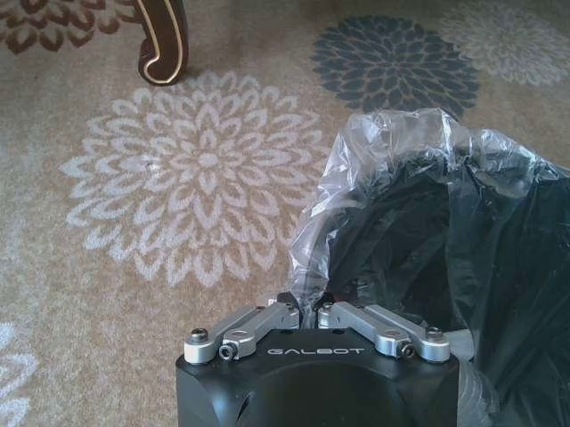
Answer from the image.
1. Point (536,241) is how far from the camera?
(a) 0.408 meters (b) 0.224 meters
b
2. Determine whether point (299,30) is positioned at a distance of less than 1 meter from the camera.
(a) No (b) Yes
b
